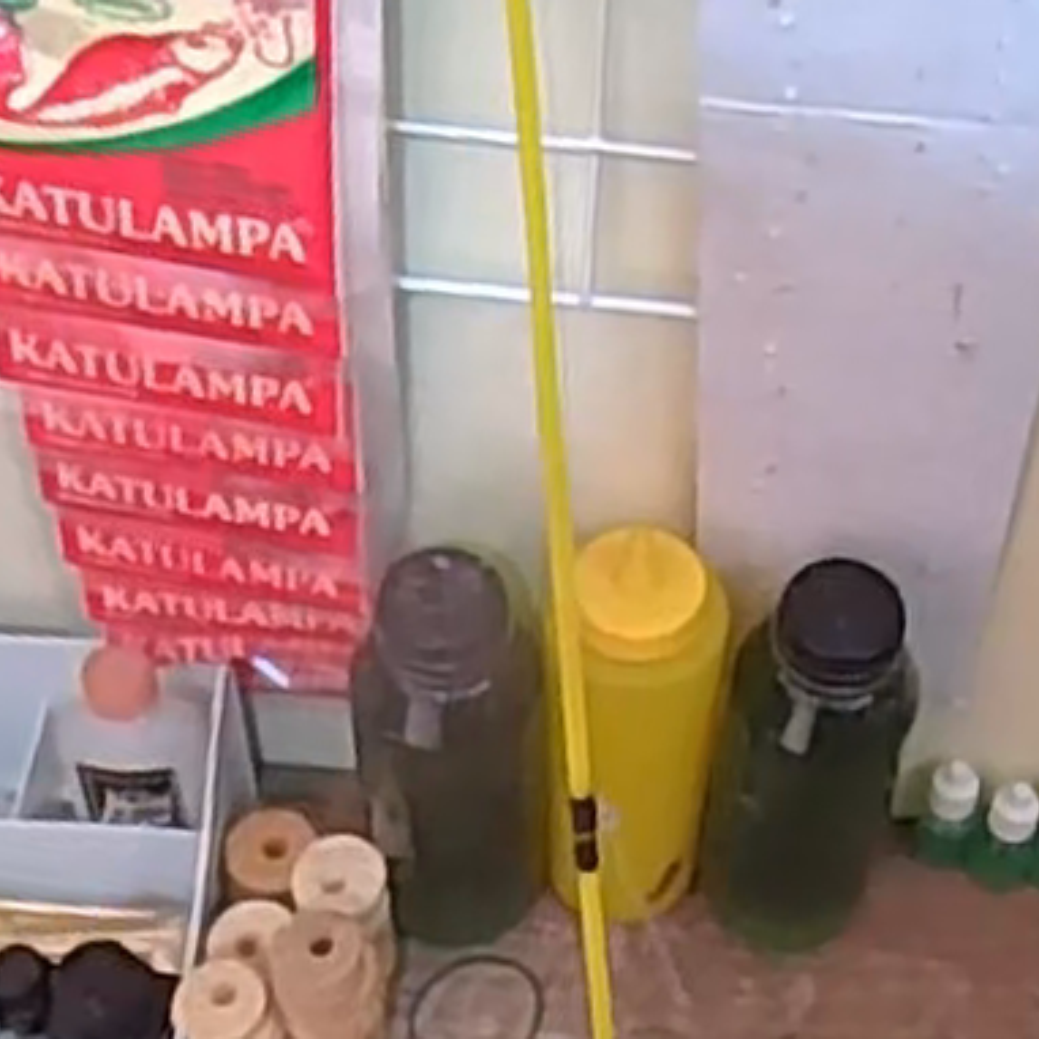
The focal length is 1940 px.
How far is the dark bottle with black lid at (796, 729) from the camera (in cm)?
67.9
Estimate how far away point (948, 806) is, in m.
0.740
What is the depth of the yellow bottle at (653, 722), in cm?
68.1
